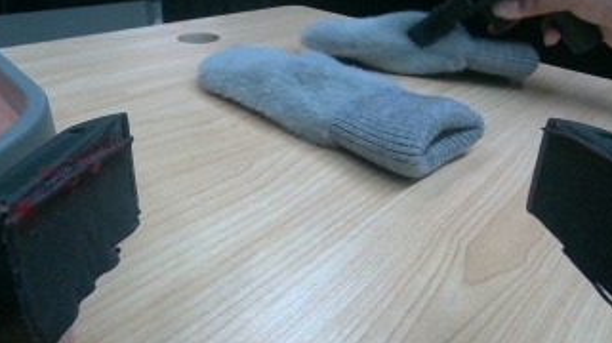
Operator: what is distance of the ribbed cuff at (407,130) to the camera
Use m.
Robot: 0.227 meters
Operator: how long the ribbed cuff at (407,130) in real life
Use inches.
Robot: 3.4 inches
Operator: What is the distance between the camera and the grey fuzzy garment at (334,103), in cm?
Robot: 27.3 centimeters
